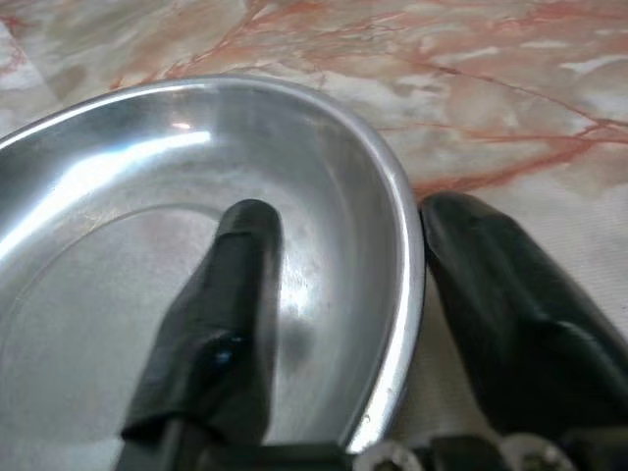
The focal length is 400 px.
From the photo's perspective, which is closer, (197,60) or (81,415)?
(81,415)

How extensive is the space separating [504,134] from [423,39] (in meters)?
0.10

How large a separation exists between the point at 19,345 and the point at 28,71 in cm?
27.1

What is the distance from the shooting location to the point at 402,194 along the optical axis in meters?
0.10

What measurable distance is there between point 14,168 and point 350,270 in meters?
0.15

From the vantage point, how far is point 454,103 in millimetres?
177

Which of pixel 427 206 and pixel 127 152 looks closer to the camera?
pixel 427 206

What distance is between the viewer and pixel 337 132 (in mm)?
130

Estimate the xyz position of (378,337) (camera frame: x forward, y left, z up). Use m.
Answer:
(0.089, -0.015, -0.024)

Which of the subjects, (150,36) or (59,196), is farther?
(150,36)

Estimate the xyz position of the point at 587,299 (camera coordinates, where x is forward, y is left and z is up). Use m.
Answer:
(0.061, -0.043, -0.011)

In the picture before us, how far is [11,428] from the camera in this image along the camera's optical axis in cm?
11.9

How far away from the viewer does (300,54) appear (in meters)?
0.24

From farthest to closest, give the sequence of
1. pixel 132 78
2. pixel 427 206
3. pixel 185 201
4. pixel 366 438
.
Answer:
pixel 132 78 → pixel 185 201 → pixel 427 206 → pixel 366 438

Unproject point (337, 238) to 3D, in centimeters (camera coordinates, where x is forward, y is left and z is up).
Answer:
(12.9, -0.8, -0.2)

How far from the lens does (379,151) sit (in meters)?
0.11

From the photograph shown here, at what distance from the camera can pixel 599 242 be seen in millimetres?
114

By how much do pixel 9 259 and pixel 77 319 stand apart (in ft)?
0.17

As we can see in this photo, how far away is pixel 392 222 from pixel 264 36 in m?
0.23

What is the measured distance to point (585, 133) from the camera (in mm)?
149

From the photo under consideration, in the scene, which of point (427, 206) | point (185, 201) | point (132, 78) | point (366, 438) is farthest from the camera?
point (132, 78)

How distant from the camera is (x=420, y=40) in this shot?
0.23m
